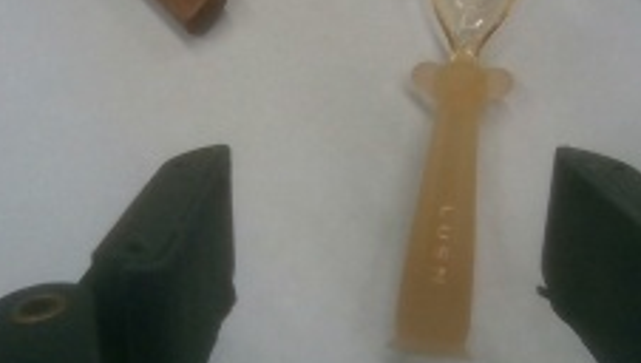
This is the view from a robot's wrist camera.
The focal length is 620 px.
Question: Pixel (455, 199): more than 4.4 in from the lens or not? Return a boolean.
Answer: true

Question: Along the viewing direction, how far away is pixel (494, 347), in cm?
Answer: 15.9

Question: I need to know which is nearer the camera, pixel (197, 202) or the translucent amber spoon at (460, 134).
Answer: pixel (197, 202)

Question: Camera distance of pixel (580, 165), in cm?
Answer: 9.1

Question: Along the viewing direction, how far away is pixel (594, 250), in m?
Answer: 0.086

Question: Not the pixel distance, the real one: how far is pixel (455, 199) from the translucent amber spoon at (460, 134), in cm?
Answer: 1.9

